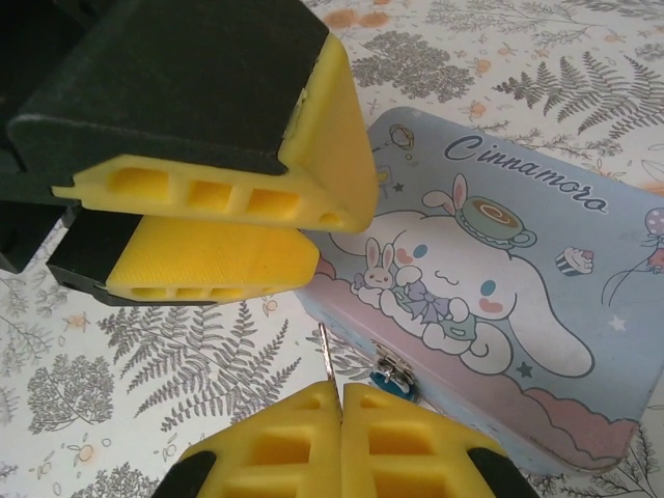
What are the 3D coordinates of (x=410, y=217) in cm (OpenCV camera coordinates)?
(3.8, -1.6, 20.3)

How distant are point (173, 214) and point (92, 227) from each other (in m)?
0.055

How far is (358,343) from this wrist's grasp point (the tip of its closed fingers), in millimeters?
132

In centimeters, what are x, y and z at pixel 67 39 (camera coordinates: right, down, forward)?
(-4.5, -3.5, 6.8)

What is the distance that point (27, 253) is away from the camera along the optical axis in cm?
10.5

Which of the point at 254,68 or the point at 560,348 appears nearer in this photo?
the point at 254,68

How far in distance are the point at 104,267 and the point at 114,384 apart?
19.4 centimetres

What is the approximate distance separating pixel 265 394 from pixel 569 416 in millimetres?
165

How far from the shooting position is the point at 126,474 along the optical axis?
0.236m

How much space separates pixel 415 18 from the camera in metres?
0.425

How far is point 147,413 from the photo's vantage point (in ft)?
0.831

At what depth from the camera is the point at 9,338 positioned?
305 mm

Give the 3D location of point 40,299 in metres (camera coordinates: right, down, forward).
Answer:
(-0.234, 0.040, 0.319)

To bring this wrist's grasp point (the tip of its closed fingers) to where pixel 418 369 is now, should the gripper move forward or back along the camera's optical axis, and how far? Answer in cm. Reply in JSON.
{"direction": "forward", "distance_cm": 7.5}

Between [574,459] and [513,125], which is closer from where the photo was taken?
[574,459]

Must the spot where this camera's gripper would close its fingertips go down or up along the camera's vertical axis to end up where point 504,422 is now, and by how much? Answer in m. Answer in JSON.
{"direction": "down", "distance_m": 0.029}

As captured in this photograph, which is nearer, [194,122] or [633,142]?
[194,122]

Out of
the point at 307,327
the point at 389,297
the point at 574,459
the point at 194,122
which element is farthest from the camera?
the point at 307,327

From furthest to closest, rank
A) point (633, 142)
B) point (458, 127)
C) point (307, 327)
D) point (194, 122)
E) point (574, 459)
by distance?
point (633, 142), point (307, 327), point (458, 127), point (574, 459), point (194, 122)

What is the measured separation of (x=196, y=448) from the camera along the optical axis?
6.6 cm

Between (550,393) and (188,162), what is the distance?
15.1cm

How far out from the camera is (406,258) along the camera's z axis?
0.192m

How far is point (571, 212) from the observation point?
0.614 ft

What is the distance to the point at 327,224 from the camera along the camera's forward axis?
0.297ft

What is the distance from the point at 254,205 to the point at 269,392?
0.628ft

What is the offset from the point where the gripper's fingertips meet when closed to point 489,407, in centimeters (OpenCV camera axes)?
(5.7, 2.4, 5.9)

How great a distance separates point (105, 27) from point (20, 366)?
1.059 feet
